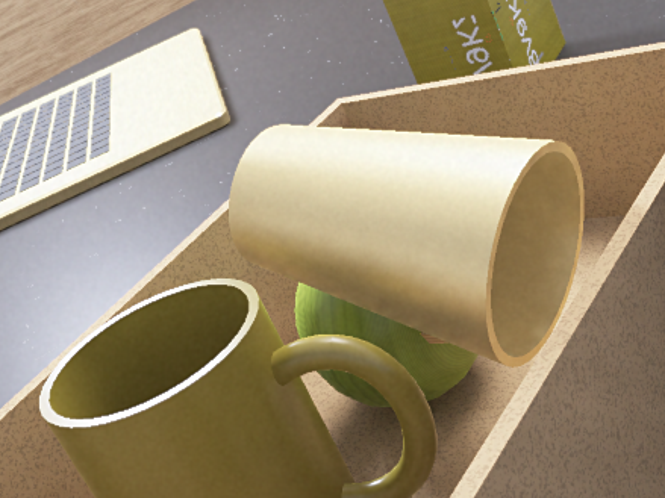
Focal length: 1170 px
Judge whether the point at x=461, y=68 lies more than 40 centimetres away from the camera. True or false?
true
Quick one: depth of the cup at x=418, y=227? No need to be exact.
32 centimetres
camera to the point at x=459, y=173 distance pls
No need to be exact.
32 centimetres
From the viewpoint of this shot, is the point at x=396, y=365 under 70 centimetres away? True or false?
true
